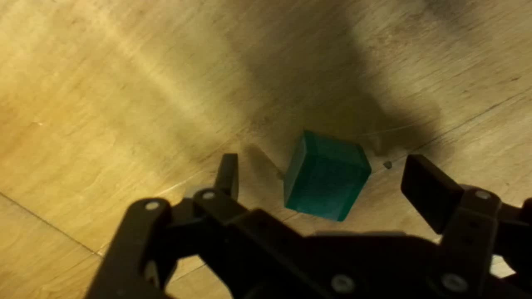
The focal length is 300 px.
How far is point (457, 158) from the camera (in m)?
0.185
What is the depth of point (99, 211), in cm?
22.0
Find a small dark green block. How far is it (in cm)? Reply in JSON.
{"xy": [326, 183], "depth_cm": 15.9}
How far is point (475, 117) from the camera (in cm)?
17.3
